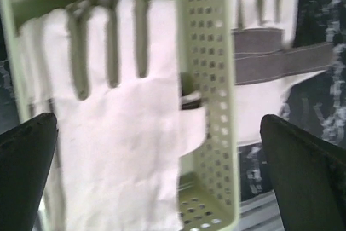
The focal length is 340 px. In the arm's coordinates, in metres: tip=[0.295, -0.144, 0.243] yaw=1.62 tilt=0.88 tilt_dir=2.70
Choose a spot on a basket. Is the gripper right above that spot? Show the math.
Basket: pixel (219, 93)
Spot straight below the gripper: (62, 77)
Gap right in the picture ≈ 0.164 m
Gap up in the picture ≈ -0.024 m
Picture right, in the arm's axes = (cos(yaw), sin(yaw)) = (cos(1.62), sin(1.62)) = (-0.049, 0.999)
Picture up, in the arm's axes = (-sin(yaw), cos(yaw)) = (-0.999, -0.049)
Move = gap right × picture right + gap up × picture up = 0.164 × (-0.049, 0.999) + (-0.024) × (-0.999, -0.049) = (0.016, 0.165) m
New position = tip + move = (0.295, -0.144) + (0.016, 0.165) = (0.311, 0.021) m
Length of the move = √(0.016² + 0.165²) = 0.166 m
Lined up (within 0.02 m)? 0.166 ≥ 0.02, so no
